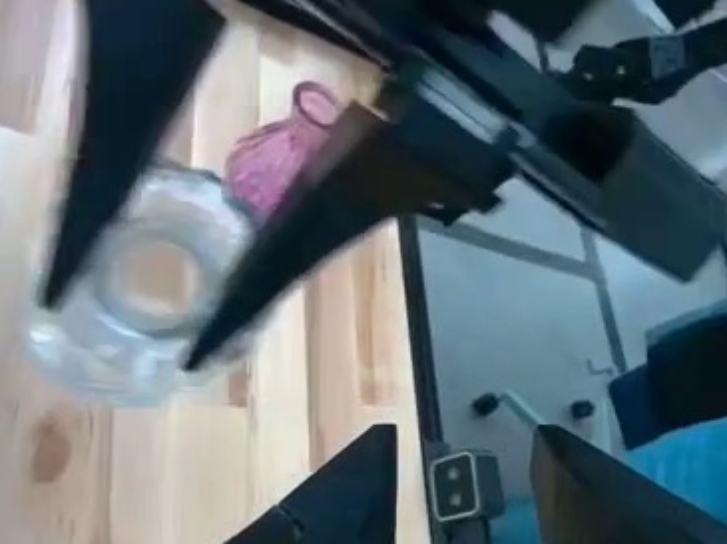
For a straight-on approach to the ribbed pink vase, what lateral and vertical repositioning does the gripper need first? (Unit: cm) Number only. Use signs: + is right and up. (-10.8, 2.9)
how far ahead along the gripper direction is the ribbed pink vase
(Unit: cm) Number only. 35.7
